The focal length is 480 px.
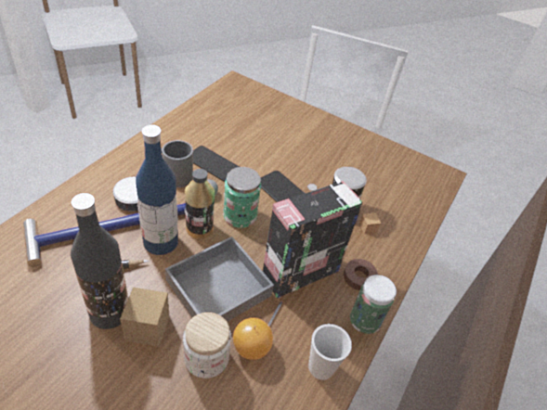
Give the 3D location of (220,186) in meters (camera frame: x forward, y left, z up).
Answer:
(1.178, 0.131, 0.045)

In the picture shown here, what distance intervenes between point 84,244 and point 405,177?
85.9 centimetres

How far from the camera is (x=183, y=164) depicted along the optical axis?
1.112 meters

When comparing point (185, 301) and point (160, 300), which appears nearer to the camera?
point (160, 300)

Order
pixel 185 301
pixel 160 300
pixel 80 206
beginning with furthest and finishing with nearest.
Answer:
pixel 185 301
pixel 160 300
pixel 80 206

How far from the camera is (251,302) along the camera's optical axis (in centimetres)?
93.4

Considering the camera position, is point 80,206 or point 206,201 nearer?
point 80,206

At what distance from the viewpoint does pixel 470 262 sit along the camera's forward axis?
7.635 ft

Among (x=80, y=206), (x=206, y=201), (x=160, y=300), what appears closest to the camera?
(x=80, y=206)

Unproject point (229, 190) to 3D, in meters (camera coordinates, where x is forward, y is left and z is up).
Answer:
(1.020, 0.094, 0.031)

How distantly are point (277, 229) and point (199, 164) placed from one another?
42.2 centimetres

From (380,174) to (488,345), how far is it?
519 millimetres

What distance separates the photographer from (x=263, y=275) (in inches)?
37.80

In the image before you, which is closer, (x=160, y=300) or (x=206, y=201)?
(x=160, y=300)

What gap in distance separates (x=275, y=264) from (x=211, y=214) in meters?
0.192

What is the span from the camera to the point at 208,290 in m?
0.962

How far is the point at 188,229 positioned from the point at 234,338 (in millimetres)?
295

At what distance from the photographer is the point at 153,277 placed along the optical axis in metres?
0.972

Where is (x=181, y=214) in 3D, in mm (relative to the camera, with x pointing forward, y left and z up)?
(1089, 210, -22)

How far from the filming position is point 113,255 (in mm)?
767

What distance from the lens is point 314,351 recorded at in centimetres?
80.4

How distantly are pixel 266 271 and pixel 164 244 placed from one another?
22.0cm

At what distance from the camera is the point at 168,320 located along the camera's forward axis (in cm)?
90.9
